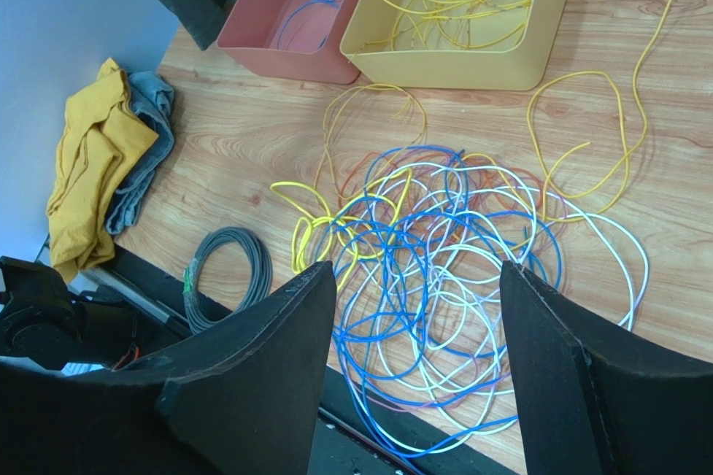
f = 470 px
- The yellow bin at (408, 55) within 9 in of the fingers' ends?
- No.
